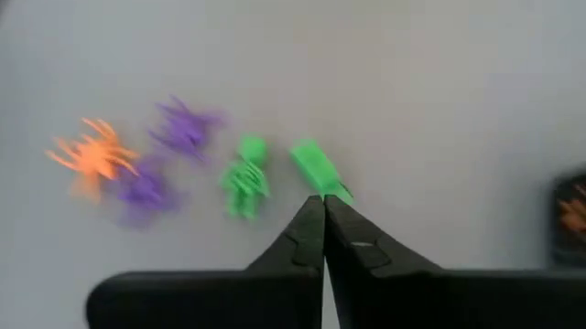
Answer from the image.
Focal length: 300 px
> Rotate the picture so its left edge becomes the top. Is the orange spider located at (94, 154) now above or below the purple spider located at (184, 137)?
Above.
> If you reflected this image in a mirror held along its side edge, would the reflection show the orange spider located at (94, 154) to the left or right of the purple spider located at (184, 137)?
Right.
